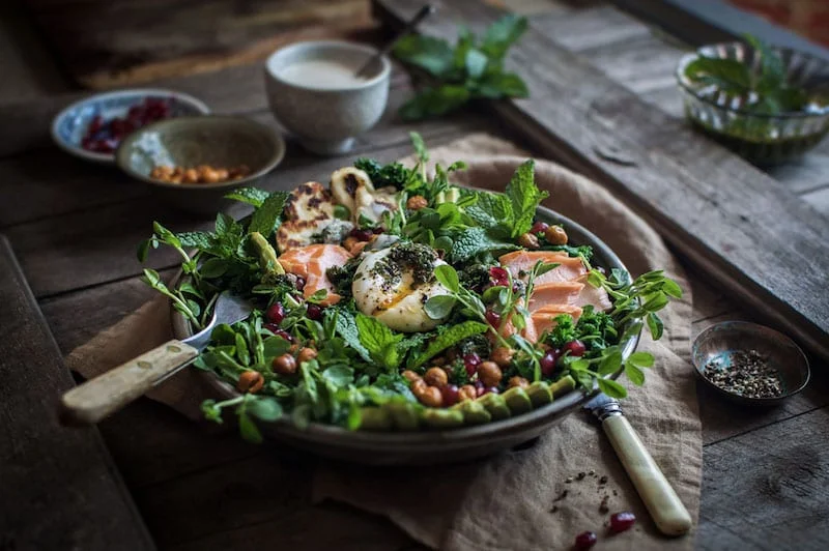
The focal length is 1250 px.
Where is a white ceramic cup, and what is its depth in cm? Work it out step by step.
Pixel: (324, 102)
Opposite edges: (266, 90), (387, 99)
Span in pixels = sqrt((387 - 266)**2 + (99 - 90)**2) = 121 px
Real span ~ 9.5 cm
Distance from the camera = focal length * real span / span in pixels = 1250 * 9.5 / 121 = 98.1 cm
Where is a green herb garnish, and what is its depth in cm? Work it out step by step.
Pixel: (462, 67)
Opposite edges: (400, 108), (525, 29)
Span in pixels = sqrt((525 - 400)**2 + (108 - 29)**2) = 148 px
Real span ~ 12.9 cm
Distance from the camera = focal length * real span / span in pixels = 1250 * 12.9 / 148 = 109.0 cm
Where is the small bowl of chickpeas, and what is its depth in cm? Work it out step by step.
Pixel: (200, 158)
Opposite edges: (117, 165), (283, 152)
Span in pixels = sqrt((283 - 117)**2 + (165 - 152)**2) = 167 px
Real span ~ 13.0 cm
Distance from the camera = focal length * real span / span in pixels = 1250 * 13.0 / 167 = 97.3 cm
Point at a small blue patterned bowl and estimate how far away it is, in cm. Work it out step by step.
Pixel: (114, 109)
Opposite edges: (52, 134), (203, 103)
Span in pixels = sqrt((203 - 52)**2 + (134 - 103)**2) = 154 px
Real span ~ 12.8 cm
Distance from the camera = focal length * real span / span in pixels = 1250 * 12.8 / 154 = 103.9 cm
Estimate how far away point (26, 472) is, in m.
0.728
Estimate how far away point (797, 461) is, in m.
0.778
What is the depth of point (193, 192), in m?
0.910
